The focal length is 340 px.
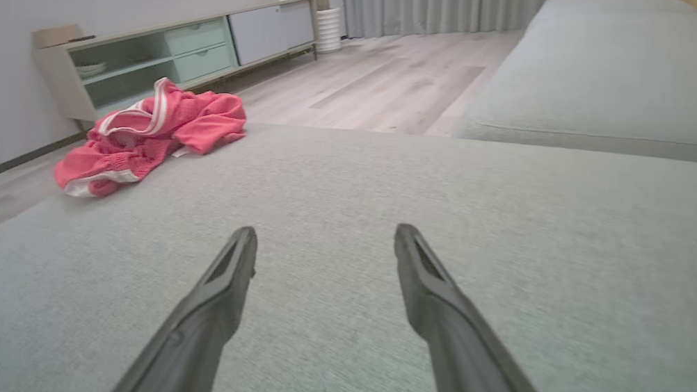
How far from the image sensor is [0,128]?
5.175 feet

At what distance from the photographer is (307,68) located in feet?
9.249

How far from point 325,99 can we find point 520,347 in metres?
1.943

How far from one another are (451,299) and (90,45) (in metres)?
2.110

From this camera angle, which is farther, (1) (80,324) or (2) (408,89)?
(2) (408,89)

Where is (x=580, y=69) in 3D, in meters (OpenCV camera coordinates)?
(0.410, -0.223, 0.638)

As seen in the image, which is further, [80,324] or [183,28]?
[183,28]

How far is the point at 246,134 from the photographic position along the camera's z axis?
525 mm

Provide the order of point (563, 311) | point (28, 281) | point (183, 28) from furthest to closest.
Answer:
point (183, 28) > point (28, 281) > point (563, 311)

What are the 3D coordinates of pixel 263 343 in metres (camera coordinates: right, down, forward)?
(-0.049, 0.085, 0.192)

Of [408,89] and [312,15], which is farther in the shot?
[312,15]

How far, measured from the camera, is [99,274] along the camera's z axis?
264 mm

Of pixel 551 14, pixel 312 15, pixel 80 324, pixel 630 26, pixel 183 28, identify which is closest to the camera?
pixel 80 324

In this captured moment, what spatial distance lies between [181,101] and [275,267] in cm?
35.7

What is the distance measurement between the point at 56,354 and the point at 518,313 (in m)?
0.294

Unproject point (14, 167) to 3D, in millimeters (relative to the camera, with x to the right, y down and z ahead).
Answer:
(-1781, -159, 1654)

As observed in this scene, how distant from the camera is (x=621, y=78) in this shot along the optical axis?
0.570 m

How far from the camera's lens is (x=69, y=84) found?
61.78 inches

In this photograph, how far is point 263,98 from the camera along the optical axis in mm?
2185

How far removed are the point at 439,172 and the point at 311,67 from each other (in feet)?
9.012

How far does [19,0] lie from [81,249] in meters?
2.133

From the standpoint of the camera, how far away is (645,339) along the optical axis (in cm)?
16.8

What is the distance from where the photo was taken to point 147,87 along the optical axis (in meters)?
1.964
